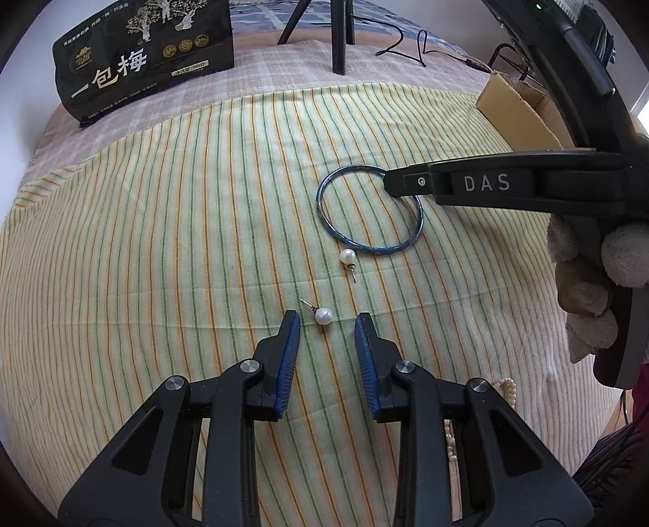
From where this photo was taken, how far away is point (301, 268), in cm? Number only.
13.3
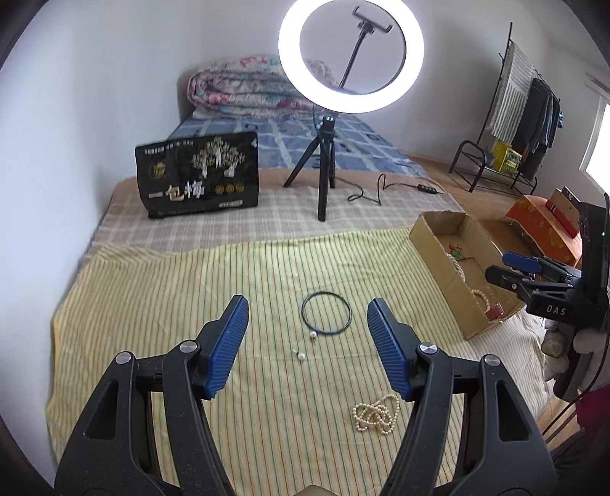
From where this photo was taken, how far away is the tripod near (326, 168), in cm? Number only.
44.3
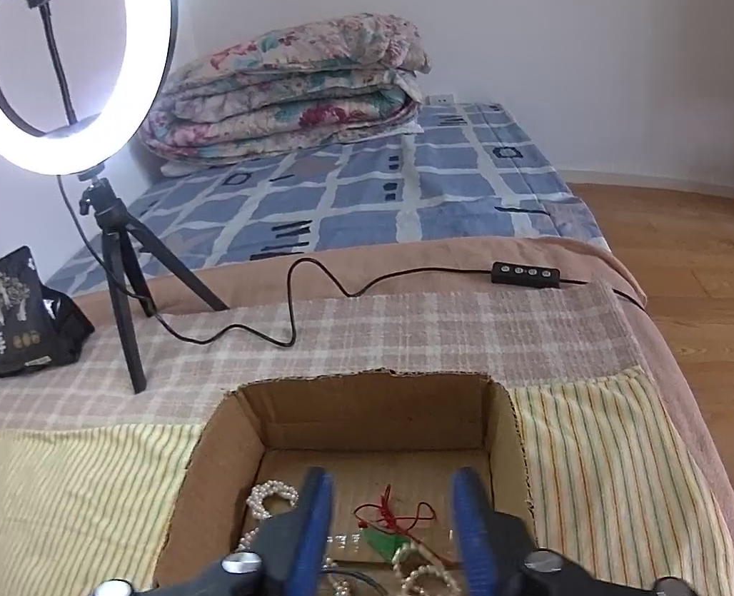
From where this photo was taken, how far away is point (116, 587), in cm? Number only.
6.0
